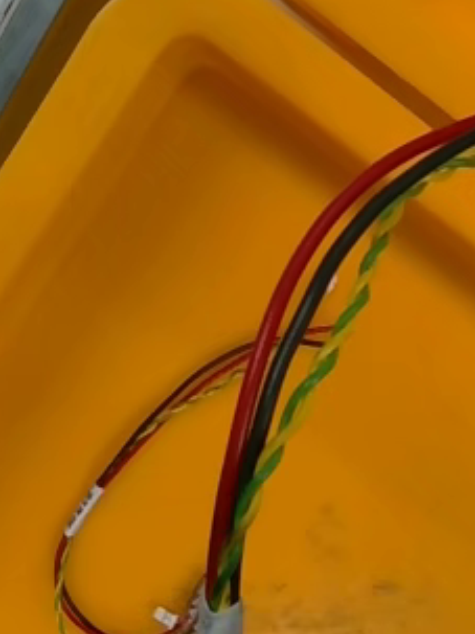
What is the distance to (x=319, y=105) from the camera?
0.637 feet

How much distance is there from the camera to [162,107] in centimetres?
25.4

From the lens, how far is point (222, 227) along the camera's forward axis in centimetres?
26.6

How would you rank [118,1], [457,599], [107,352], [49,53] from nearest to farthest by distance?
[118,1] < [49,53] < [107,352] < [457,599]

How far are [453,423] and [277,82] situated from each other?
14.3cm

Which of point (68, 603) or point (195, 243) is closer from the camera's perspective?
point (195, 243)

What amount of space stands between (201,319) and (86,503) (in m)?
0.077

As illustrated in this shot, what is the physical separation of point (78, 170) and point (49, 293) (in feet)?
0.268

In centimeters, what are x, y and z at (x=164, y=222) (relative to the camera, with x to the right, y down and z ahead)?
(-2.3, -3.0, 26.5)

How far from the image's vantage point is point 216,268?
269mm

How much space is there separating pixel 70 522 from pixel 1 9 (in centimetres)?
17.1

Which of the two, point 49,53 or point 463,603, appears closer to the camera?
point 49,53

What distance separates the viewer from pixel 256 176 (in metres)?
0.261

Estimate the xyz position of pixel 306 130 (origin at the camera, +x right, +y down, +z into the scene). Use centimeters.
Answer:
(1.8, -4.8, 21.5)

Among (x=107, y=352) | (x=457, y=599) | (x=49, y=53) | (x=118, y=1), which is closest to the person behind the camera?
(x=118, y=1)

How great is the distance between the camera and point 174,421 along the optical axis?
28.3 cm

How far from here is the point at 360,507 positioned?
29.1cm

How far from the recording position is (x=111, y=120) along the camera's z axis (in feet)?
0.642

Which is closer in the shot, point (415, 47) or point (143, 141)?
point (415, 47)

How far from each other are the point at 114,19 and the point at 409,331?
0.461 feet

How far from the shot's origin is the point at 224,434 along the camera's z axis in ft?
0.932

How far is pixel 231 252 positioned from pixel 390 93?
8.8 centimetres

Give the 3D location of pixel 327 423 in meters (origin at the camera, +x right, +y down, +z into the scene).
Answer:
(0.031, 0.036, 0.283)
